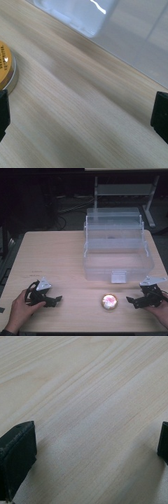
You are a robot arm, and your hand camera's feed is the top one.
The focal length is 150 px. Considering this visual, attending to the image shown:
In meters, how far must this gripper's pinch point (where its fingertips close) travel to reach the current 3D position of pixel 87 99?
0.037

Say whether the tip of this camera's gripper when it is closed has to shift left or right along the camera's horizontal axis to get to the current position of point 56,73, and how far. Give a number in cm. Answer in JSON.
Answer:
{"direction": "left", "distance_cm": 2.4}

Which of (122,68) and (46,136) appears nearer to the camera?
(46,136)

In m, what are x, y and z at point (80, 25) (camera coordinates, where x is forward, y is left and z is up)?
(0.120, 0.003, 0.046)

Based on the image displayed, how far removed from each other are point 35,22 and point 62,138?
147 millimetres

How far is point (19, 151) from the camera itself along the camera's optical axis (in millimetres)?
121

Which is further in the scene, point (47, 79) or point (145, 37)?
point (145, 37)

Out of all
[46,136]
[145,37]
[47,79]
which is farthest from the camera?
[145,37]

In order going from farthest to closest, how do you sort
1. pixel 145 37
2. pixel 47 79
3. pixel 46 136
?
pixel 145 37 > pixel 47 79 > pixel 46 136

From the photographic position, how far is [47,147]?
12.5 centimetres

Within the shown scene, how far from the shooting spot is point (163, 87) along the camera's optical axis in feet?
0.525

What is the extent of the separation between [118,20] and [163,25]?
0.055 metres

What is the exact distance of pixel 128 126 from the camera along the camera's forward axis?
0.456 feet

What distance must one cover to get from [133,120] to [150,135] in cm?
1.8

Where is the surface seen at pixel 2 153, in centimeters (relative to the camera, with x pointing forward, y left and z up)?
(11.9, 6.8, -5.8)

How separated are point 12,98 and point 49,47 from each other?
0.072 m

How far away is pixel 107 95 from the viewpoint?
0.151 m

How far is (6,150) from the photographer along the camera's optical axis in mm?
120

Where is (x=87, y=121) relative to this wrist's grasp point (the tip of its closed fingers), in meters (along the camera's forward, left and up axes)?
(0.025, -0.009, -0.027)

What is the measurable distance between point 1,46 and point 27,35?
4.6 centimetres

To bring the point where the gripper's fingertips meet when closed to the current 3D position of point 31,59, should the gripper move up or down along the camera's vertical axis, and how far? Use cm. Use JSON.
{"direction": "up", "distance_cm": 3.3}

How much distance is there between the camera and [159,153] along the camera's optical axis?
0.131 meters

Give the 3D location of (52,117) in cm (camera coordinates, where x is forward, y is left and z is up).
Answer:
(13.7, 2.9, -3.0)

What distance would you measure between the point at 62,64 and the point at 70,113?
0.183 feet

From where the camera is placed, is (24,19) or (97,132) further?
(24,19)

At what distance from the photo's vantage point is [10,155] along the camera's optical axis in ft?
0.391

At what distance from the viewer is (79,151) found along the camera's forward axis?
126 millimetres
